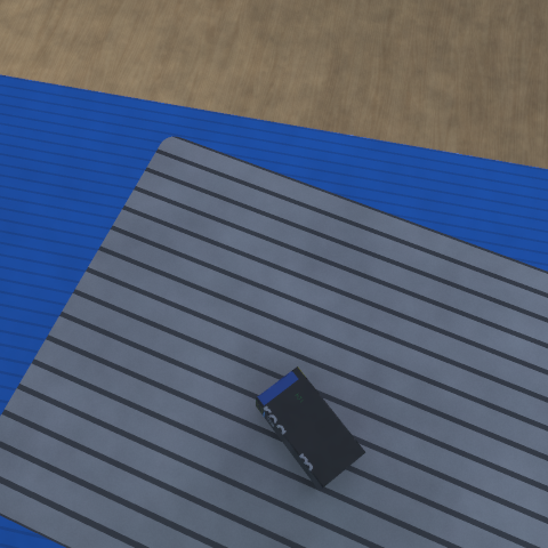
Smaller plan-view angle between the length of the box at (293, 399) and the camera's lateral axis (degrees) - 52°
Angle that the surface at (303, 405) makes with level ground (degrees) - 0°
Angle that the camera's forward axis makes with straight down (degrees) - 23°
